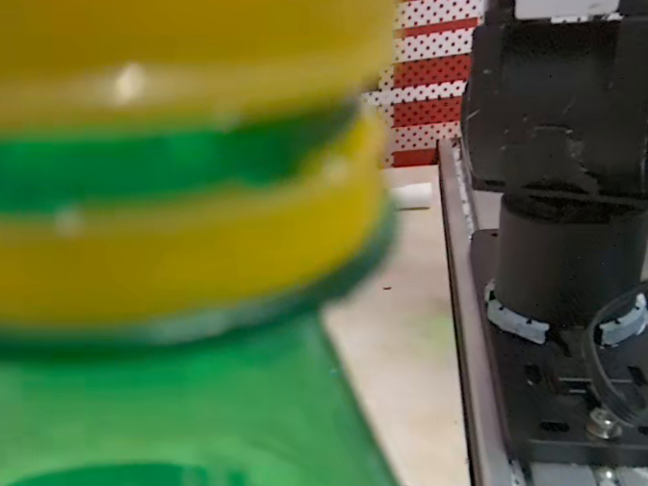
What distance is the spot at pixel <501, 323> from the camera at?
That's 0.357 m.
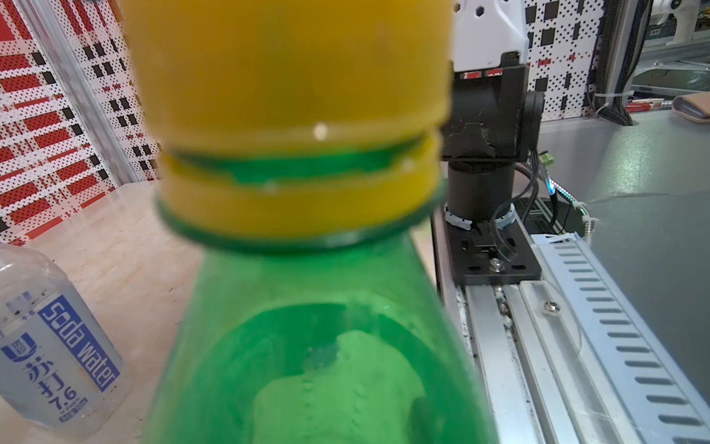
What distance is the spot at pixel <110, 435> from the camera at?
That's 0.205 m.
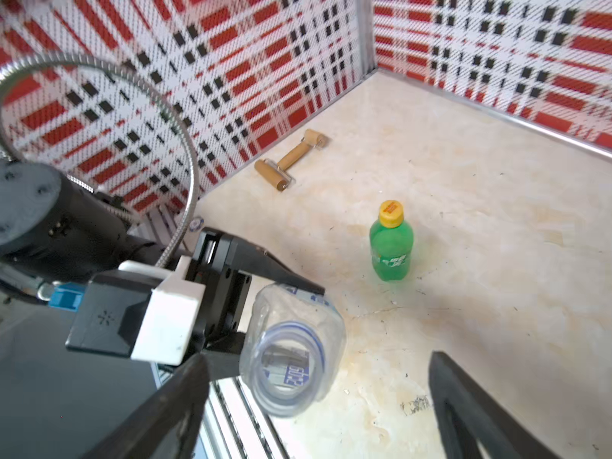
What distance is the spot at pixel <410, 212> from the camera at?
That's 0.491 m.
